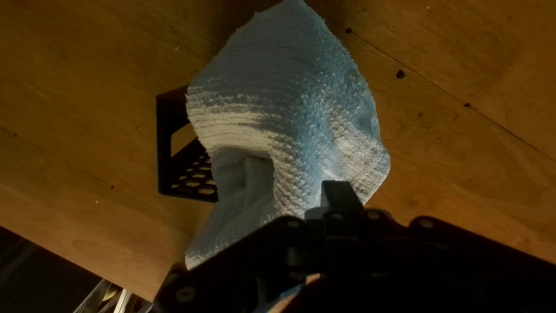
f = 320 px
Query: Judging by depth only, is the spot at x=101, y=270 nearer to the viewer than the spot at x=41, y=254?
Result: Yep.
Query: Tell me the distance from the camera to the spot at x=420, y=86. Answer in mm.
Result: 328
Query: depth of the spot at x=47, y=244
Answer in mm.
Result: 462
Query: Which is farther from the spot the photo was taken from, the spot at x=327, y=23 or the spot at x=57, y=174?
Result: spot at x=57, y=174
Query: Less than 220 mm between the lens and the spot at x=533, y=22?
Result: Nope.
